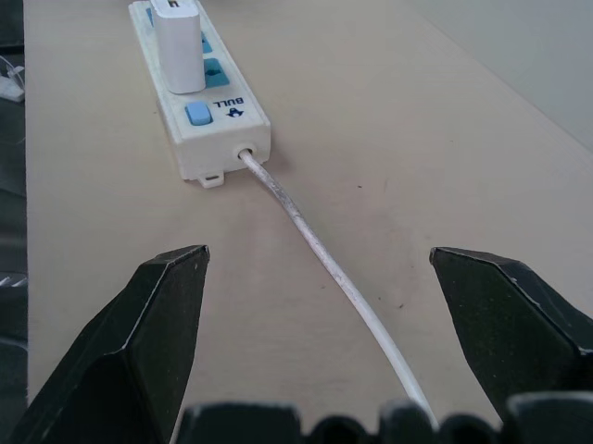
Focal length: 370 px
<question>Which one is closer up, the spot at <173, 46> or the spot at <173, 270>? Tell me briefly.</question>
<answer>That's the spot at <173, 270>.</answer>
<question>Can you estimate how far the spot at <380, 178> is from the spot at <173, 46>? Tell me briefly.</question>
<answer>Straight line: 16.4 cm.</answer>
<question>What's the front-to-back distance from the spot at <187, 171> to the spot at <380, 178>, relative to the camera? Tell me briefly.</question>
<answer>It's 4.7 cm farther away.</answer>
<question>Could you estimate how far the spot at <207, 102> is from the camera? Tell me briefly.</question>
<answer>The depth is 23.0 cm.</answer>
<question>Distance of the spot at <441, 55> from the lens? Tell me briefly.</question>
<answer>Looks like 41.7 cm.</answer>
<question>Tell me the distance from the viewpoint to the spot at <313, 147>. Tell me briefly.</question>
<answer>Looks like 28.4 cm.</answer>
